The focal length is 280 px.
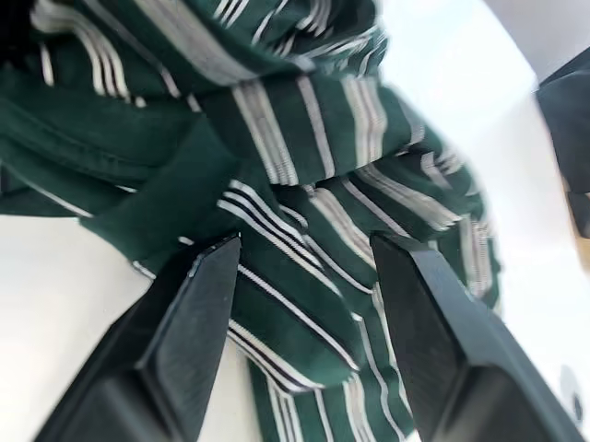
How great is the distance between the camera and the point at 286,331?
0.354ft

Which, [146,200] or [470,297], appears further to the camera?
[146,200]

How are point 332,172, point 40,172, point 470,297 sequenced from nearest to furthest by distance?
1. point 470,297
2. point 40,172
3. point 332,172

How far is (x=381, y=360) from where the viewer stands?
14.4cm

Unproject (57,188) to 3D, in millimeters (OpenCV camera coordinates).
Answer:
(-77, -14, 90)

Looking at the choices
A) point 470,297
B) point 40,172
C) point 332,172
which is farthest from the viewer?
point 332,172

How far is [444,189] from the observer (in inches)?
6.21

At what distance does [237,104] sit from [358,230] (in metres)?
0.081

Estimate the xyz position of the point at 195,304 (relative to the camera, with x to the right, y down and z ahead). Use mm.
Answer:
(-24, 17, 66)

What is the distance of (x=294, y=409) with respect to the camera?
0.117 m

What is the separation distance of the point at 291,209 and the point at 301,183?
14 mm

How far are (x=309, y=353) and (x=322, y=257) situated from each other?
4.3 centimetres

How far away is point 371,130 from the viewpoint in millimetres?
128

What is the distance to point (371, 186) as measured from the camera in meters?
0.153

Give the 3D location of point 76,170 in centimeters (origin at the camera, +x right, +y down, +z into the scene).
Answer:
(-7.2, -2.0, 9.0)

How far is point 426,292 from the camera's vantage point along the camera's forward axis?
62mm

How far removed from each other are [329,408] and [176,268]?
9.8 centimetres

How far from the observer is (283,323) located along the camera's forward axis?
10.8 centimetres

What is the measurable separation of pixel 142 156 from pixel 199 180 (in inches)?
0.75

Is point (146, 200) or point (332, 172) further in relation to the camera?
point (332, 172)

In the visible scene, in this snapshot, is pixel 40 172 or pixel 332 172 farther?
pixel 332 172

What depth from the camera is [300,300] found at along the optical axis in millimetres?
111

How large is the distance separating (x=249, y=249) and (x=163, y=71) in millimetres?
68
